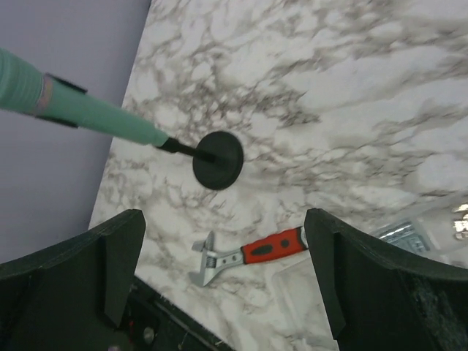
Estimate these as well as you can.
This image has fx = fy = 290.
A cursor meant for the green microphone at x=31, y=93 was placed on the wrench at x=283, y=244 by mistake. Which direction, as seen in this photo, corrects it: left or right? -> Left.
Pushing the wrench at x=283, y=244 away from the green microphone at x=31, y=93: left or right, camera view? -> Right.
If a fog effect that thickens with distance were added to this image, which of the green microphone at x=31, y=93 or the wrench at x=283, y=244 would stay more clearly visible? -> The green microphone.
